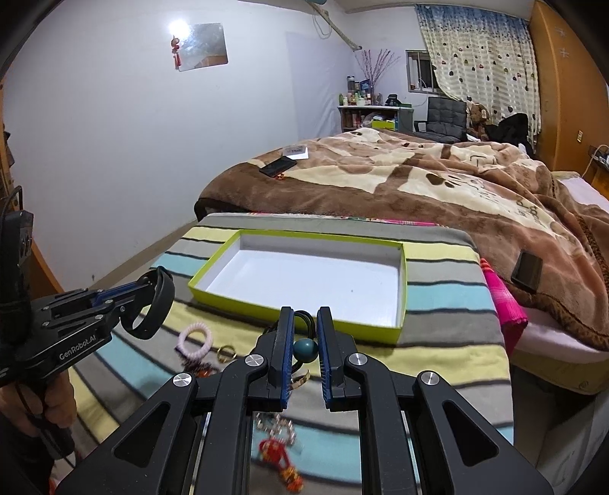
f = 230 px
Is the separation between point (298, 106) and the camera under 400 centimetres? Yes.
Estimate depth: point (164, 377). 21.5 centimetres.
Which is the more distant of point (157, 356) and point (233, 369)? Point (157, 356).
Quick check: how far is point (403, 392) from point (360, 339)? 18.2 centimetres.
Point (366, 214) — depth? 58.3 centimetres.
Point (298, 106) is how far from point (233, 369)? 226.6 centimetres.
